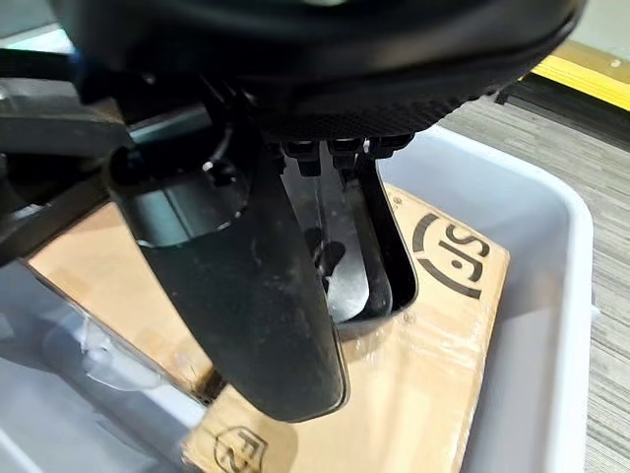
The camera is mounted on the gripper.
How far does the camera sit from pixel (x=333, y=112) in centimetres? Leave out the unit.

6.0

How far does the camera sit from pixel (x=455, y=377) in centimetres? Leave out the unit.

20.1

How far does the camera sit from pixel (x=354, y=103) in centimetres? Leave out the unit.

5.7

